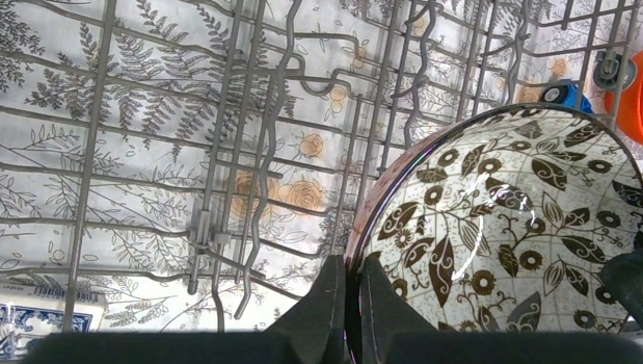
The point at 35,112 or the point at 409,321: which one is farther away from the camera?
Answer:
the point at 35,112
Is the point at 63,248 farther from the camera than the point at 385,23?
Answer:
nope
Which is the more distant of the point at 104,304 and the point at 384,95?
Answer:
the point at 384,95
